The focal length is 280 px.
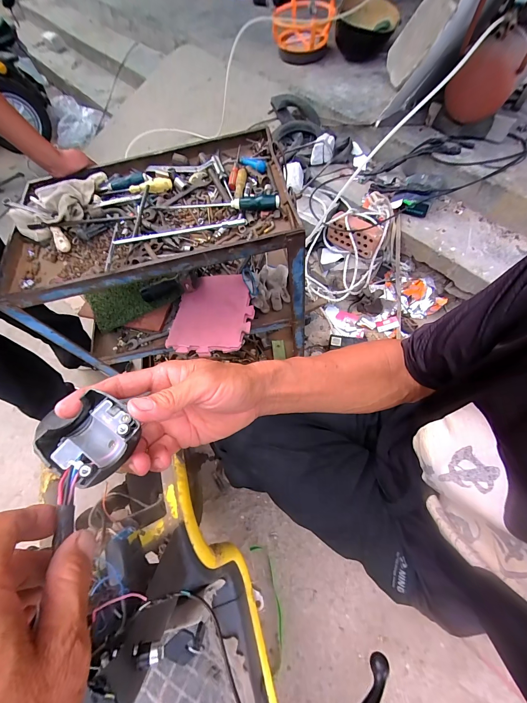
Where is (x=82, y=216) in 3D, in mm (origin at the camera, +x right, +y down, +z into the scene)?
(-408, -304, 637)

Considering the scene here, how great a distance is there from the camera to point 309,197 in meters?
1.283

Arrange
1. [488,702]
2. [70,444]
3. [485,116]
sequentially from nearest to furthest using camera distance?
[70,444]
[488,702]
[485,116]

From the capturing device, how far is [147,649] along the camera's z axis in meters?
0.300

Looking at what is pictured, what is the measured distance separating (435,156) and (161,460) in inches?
58.89

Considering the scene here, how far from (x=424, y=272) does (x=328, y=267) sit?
400mm

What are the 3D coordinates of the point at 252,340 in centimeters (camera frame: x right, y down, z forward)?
(-4.3, -4.3, 111.7)

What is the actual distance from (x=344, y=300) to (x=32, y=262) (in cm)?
108.8

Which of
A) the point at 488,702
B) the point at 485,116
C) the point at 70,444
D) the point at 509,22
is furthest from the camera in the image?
the point at 485,116

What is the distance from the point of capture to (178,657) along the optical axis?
11.72 inches

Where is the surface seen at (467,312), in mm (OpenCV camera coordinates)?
(209, -40, 289)

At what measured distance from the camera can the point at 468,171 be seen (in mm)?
1108

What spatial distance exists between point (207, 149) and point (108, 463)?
30.06 inches

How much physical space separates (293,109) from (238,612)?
1.886 metres

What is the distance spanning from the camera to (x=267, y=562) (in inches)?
36.03

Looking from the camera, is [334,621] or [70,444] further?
[334,621]

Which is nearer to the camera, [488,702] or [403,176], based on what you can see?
[488,702]

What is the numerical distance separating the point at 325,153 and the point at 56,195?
1.204 m

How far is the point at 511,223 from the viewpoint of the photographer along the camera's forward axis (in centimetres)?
109.7

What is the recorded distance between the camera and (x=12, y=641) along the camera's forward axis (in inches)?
4.57

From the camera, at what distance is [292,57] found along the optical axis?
135.1 cm

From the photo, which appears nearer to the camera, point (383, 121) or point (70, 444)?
point (70, 444)

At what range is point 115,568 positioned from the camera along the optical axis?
327 mm
